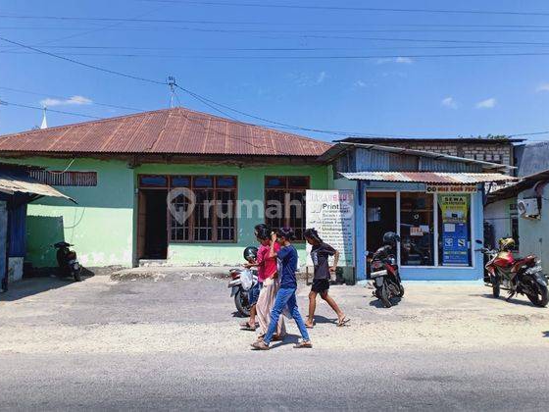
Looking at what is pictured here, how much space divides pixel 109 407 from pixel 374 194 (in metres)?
9.98

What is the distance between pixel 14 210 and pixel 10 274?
1718 millimetres

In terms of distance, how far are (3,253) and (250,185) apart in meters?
7.00

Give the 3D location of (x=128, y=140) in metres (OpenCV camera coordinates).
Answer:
(-4.56, -2.04, 14.72)

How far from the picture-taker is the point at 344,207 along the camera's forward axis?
1265 cm

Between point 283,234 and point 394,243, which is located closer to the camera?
point 283,234

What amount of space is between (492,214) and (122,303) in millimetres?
15428

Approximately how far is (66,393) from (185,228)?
33.0 ft

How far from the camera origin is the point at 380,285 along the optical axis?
9697 millimetres

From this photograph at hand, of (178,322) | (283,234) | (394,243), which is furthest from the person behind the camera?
(394,243)

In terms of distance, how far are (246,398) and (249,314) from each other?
4.22 meters

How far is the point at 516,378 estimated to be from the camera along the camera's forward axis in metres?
5.32

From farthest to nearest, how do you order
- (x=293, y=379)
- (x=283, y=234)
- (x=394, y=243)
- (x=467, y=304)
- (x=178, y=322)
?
1. (x=394, y=243)
2. (x=467, y=304)
3. (x=178, y=322)
4. (x=283, y=234)
5. (x=293, y=379)

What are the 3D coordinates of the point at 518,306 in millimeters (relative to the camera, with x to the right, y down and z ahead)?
(5009, 2068, 9920)

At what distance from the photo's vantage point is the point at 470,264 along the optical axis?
13.0 m

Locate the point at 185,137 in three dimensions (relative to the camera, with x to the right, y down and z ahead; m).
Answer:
(-2.90, -2.22, 15.37)

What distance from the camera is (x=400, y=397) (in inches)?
183

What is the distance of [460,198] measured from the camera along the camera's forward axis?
513 inches

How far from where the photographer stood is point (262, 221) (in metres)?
14.7

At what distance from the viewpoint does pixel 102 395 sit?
4.59 metres

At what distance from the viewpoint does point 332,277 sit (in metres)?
12.9

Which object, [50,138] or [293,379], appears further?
[50,138]
